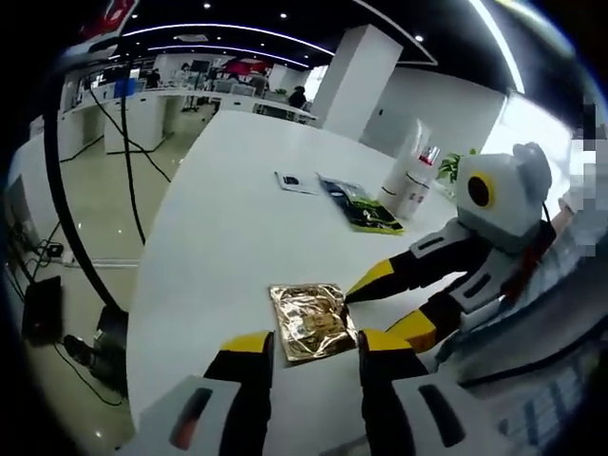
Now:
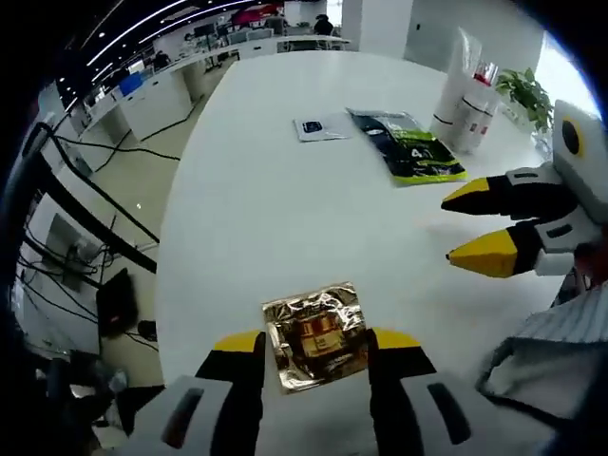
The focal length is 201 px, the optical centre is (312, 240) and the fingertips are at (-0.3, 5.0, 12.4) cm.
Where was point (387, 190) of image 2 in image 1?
[346, 233]
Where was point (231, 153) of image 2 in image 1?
[219, 184]
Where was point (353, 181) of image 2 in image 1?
[323, 227]
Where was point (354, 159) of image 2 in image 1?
[322, 210]
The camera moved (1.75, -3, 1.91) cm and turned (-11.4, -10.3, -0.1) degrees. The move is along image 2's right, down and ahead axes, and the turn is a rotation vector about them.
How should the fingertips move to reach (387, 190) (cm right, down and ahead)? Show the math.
In image 1: (346, 233)
Lens distortion: too large to triangulate
Estimated depth ≈ 23.6 cm
Right of the camera ≈ 9.4 cm
Down from the camera ≈ -6.2 cm
Offset = (right, down, depth) - fingertips = (9.4, -6.2, 23.6) - (-0.3, 5.0, 12.4) = (9.7, -11.2, 11.2) cm
Is that point where the fingertips would close? no
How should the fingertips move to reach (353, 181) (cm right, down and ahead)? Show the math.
In image 1: (323, 227)
Lens distortion: too large to triangulate
Estimated depth ≈ 23.4 cm
Right of the camera ≈ 5.0 cm
Down from the camera ≈ -7.1 cm
Offset = (right, down, depth) - fingertips = (5.0, -7.1, 23.4) - (-0.3, 5.0, 12.4) = (5.3, -12.1, 11.0) cm
Is that point where the fingertips would close? no
